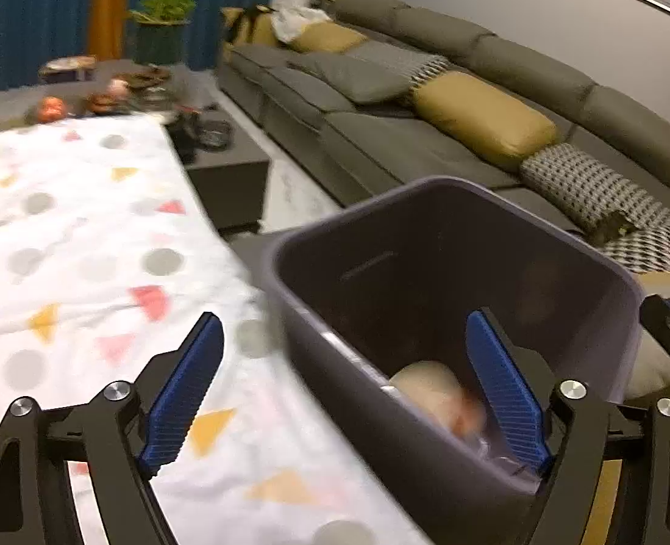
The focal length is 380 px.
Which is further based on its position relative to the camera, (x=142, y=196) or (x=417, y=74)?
(x=417, y=74)

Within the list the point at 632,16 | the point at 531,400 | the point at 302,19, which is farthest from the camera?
the point at 302,19

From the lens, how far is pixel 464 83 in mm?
1450

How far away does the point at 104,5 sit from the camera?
6.109 feet

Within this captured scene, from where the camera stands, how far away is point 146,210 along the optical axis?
0.967 ft

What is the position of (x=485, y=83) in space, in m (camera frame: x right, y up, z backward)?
(0.701, 0.857, -1.458)

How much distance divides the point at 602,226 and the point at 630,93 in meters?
0.890

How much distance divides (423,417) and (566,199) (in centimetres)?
124.9

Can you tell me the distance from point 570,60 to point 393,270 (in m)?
1.757

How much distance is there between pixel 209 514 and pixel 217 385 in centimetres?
7.7

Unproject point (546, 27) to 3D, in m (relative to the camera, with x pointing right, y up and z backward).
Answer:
(1.070, 1.187, -1.338)

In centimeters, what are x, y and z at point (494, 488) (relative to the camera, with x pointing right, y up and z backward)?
(6.5, -9.5, -12.9)

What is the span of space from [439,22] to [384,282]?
6.505 feet

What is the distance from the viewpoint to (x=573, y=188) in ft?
3.496

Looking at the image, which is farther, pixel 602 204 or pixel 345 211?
pixel 602 204

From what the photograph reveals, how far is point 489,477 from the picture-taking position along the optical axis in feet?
0.421

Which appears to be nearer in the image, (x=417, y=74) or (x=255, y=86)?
(x=417, y=74)

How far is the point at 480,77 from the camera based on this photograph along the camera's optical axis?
1.583 meters

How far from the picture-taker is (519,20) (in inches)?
56.61

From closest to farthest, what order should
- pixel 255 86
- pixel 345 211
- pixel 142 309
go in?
1. pixel 142 309
2. pixel 345 211
3. pixel 255 86

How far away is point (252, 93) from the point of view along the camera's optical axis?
1.918 metres

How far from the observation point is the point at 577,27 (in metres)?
1.210

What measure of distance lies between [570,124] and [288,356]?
1.642m
